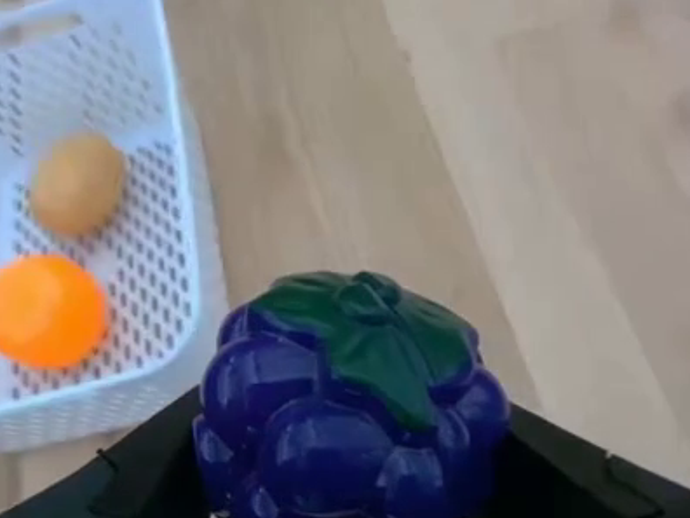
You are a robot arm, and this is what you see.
Question: If the photo were mistakenly rotated 180 degrees and then flipped top-to-bottom, which side of centre would the basket at <49, 70> be on, left or right?
[A] left
[B] right
Answer: [B]

Question: Which side of the tan potato do I nudge, left or right, so it ends up closer to the middle of the image?
[A] right
[B] left
Answer: [B]

